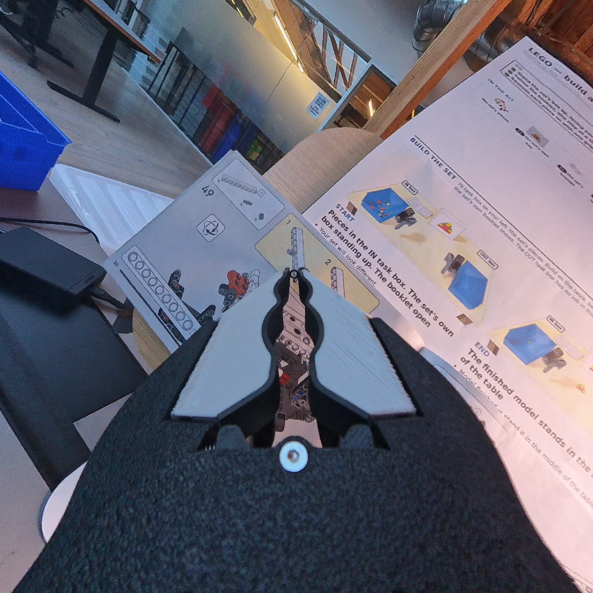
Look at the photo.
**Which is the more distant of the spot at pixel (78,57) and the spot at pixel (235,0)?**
The spot at pixel (235,0).

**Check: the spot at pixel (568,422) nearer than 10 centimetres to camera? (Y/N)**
N.

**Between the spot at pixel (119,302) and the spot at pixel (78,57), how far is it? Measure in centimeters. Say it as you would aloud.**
Four hundred seventy-five centimetres.

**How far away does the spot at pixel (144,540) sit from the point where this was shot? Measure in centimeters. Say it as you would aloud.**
Four centimetres.

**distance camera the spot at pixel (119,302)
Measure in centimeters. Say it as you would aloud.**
Thirty-five centimetres.

